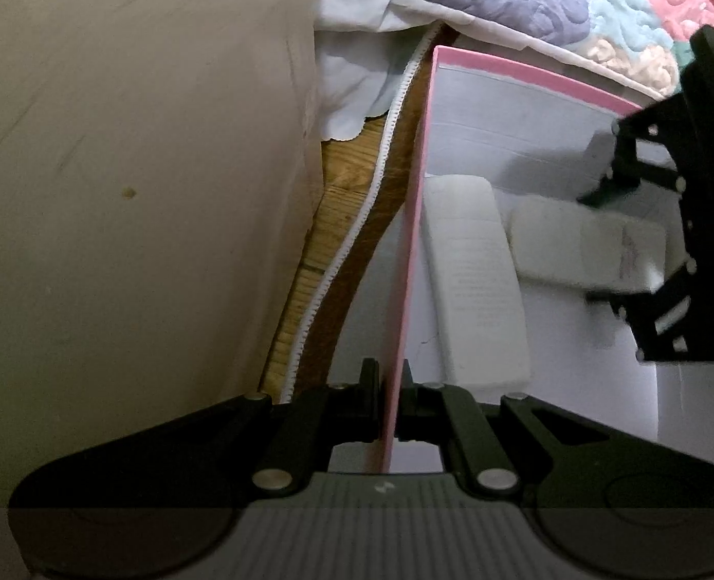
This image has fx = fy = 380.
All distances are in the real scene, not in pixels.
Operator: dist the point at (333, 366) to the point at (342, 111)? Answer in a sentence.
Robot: The 3D distance between the point at (333, 366) and the point at (342, 111) comes to 19.0 cm.
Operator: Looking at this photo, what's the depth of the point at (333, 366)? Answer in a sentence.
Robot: Relative to the camera, the point at (333, 366) sits at a depth of 22.3 cm.
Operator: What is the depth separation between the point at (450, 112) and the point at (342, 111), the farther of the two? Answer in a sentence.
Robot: Relative to the camera, the point at (342, 111) is deeper than the point at (450, 112) by 6.4 cm.
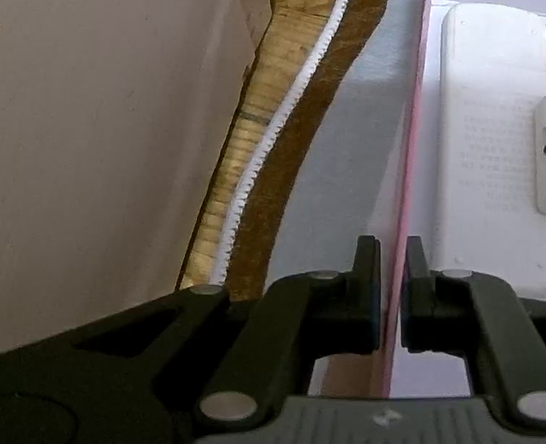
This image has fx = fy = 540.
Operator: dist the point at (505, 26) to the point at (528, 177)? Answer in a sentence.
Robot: The 3D distance between the point at (505, 26) and the point at (528, 177) comes to 8.0 cm.
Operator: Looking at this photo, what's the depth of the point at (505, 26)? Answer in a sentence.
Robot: Relative to the camera, the point at (505, 26) sits at a depth of 23.5 cm.
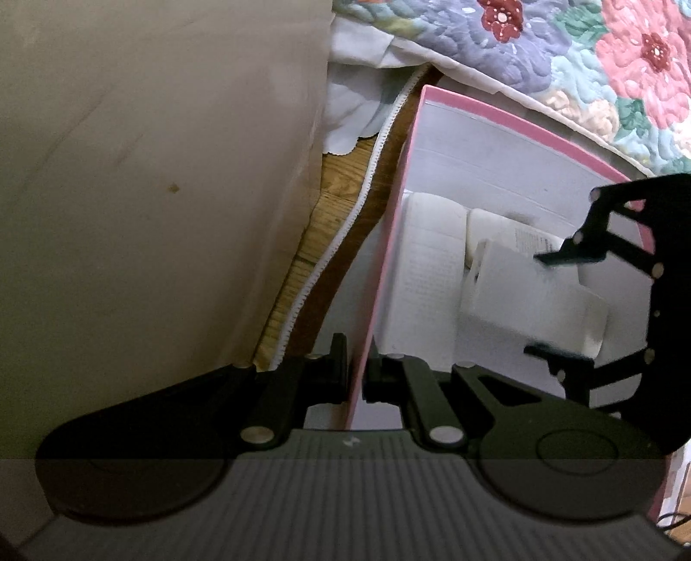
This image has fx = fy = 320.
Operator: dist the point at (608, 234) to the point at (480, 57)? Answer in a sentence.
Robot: The 3D distance between the point at (608, 234) and the point at (480, 57) comes to 15.2 cm.
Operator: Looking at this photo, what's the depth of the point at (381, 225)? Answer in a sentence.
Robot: Relative to the camera, the point at (381, 225) sits at a depth of 25.7 cm.
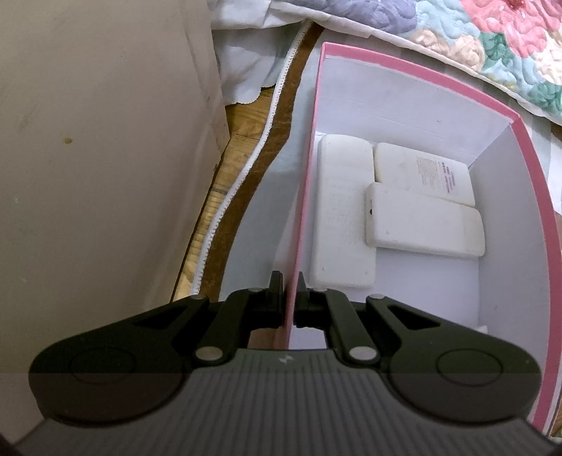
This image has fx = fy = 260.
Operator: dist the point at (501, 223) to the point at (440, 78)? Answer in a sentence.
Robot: The 3D distance between the point at (501, 223) and the point at (440, 78) comes to 15.5 cm.
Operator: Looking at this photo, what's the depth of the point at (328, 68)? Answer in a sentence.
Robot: Relative to the camera, the point at (328, 68) sits at a depth of 18.8 cm.
